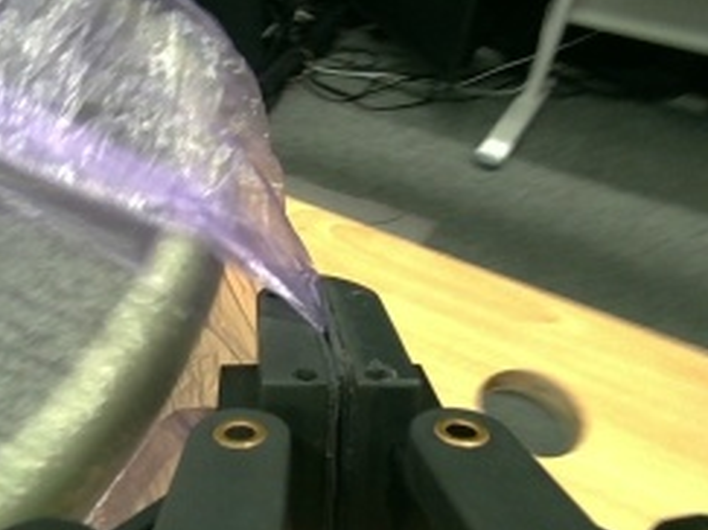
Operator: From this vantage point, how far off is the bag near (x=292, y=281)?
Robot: 11.5 cm
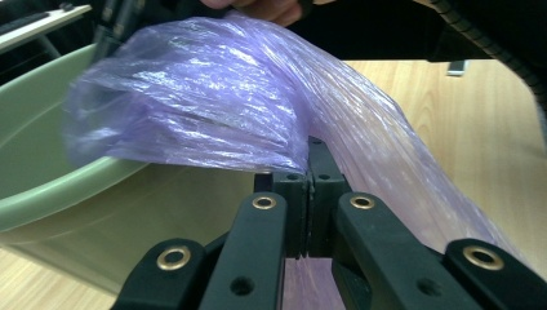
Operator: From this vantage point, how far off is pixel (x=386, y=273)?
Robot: 5.2 cm
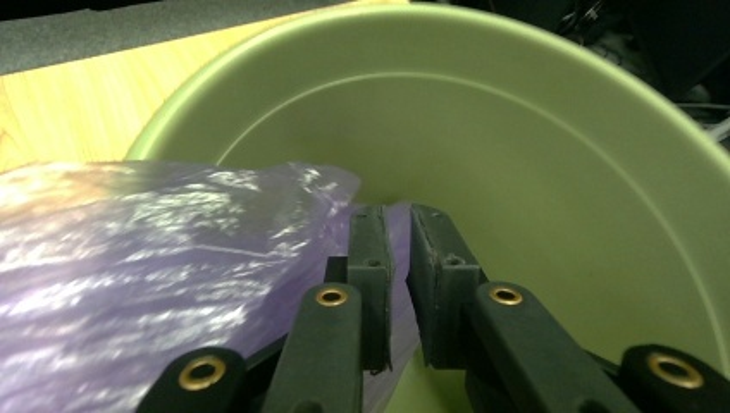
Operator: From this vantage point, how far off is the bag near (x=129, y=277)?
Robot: 8.1 cm
